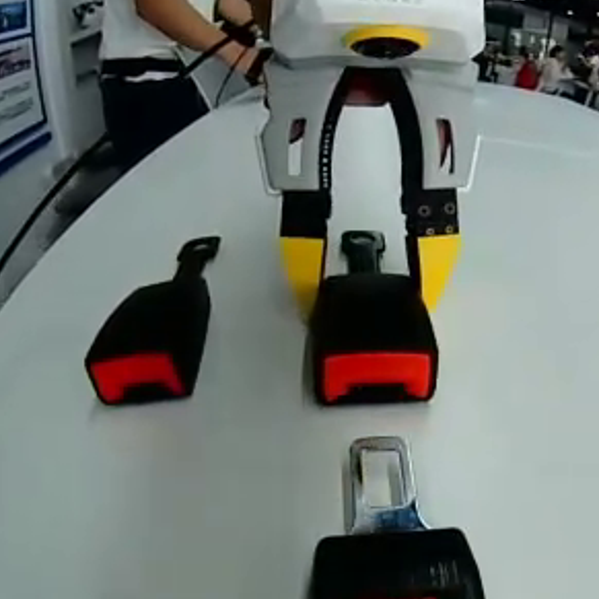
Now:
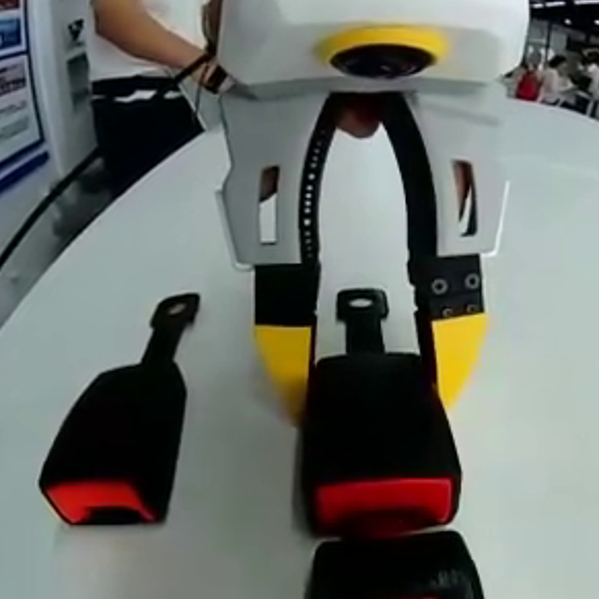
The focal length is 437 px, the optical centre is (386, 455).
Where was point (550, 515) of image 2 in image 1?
[521, 399]
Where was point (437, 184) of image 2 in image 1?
[424, 136]
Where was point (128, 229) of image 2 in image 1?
[148, 190]
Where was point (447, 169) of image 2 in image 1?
[432, 125]
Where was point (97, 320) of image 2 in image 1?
[125, 259]
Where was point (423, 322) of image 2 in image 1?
[411, 242]
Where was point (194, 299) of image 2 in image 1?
[215, 240]
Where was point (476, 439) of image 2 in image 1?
[458, 342]
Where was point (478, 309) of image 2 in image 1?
[454, 230]
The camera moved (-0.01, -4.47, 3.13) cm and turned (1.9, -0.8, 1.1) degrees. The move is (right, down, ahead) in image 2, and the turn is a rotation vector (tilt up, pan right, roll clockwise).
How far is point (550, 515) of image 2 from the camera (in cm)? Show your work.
Same point in image 1: (521, 399)
Lens distortion: too large to triangulate
Estimated depth ≈ 16.4 cm
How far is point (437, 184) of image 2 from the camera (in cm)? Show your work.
Same point in image 1: (424, 136)
Lens distortion: too large to triangulate
Estimated depth ≈ 13.0 cm
